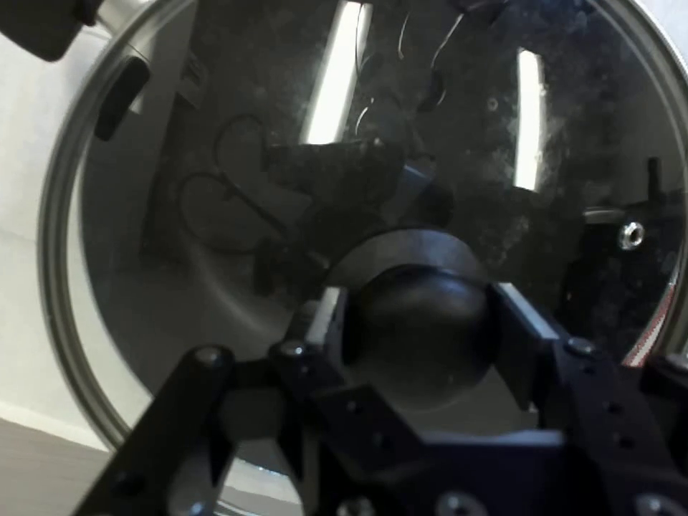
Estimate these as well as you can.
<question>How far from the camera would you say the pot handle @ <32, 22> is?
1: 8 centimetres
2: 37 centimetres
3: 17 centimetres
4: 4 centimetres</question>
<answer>3</answer>
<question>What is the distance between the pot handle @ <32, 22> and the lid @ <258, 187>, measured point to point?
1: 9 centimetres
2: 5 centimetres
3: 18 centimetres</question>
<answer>1</answer>
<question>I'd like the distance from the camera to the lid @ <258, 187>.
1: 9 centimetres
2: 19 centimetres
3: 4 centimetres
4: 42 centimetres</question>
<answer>2</answer>
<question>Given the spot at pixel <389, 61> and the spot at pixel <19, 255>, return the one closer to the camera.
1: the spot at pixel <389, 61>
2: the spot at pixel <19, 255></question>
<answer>1</answer>
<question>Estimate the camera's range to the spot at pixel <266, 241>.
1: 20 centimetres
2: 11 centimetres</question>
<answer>1</answer>
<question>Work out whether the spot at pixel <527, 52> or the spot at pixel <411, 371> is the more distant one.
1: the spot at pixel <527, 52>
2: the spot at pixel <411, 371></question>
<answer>1</answer>
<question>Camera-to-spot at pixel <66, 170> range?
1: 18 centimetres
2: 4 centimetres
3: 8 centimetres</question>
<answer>1</answer>
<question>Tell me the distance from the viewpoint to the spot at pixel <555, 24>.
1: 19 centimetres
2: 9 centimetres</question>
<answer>1</answer>
